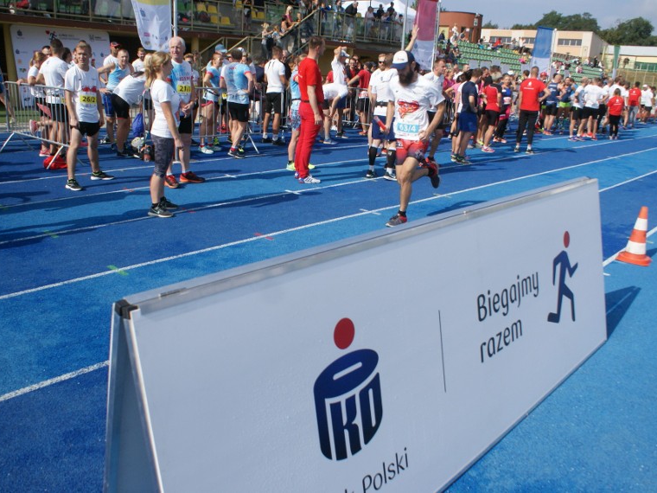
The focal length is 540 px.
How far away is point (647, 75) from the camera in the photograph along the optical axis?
208ft

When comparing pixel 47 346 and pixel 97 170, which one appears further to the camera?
pixel 97 170

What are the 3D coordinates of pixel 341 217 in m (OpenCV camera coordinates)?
(0.20, -0.42, 7.88)

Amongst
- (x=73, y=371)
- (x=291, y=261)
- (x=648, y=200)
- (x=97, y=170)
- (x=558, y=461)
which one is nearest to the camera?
(x=291, y=261)

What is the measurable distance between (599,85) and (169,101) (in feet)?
59.7

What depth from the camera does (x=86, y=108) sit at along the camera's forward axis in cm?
778

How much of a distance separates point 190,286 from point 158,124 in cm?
555

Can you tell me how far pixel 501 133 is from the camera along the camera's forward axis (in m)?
18.1

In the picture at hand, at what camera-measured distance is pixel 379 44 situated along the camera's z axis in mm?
26645

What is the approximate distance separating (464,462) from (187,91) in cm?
786

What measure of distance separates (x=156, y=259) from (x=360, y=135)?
12228mm

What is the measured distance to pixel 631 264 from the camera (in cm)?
658

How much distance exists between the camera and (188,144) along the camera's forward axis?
370 inches

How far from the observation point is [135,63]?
1057 centimetres

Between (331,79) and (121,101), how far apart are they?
6179 mm

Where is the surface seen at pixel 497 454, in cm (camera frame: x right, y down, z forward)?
(97, 120, 310)

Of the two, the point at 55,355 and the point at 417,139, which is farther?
the point at 417,139

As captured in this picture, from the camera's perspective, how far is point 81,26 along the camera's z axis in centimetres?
1897

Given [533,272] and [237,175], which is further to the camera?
[237,175]

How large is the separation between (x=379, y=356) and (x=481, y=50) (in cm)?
3564

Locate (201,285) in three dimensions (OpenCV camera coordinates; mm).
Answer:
(-409, 127, 1770)

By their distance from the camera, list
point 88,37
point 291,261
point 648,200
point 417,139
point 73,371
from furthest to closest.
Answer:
1. point 88,37
2. point 648,200
3. point 417,139
4. point 73,371
5. point 291,261

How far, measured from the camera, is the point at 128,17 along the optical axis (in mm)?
19939
